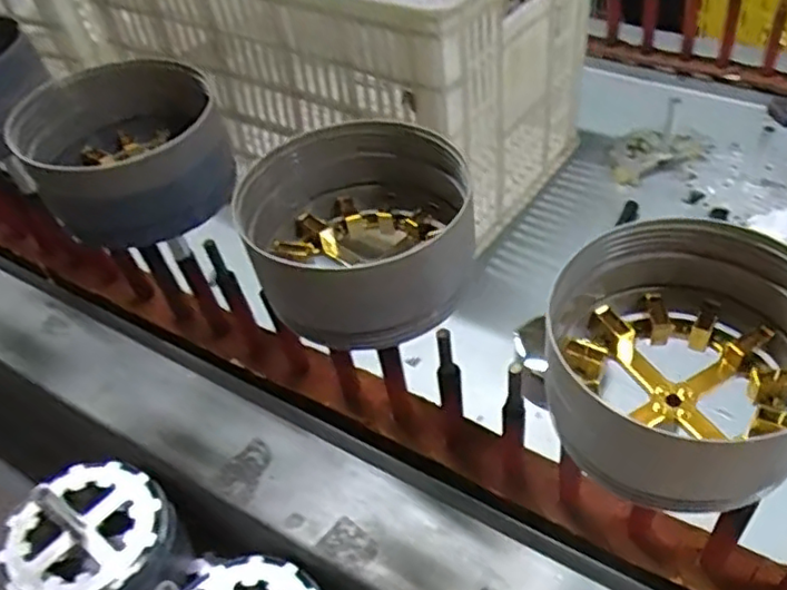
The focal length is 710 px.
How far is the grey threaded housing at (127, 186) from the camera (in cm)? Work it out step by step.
Endpoints: (8, 149), (233, 149)
Actual size: about 16.3 cm
Apparent size = 233 - 8 = 225 px
Depth = focal length * actual size / apparent size = 710 * 16.3 / 225 = 51.4 cm
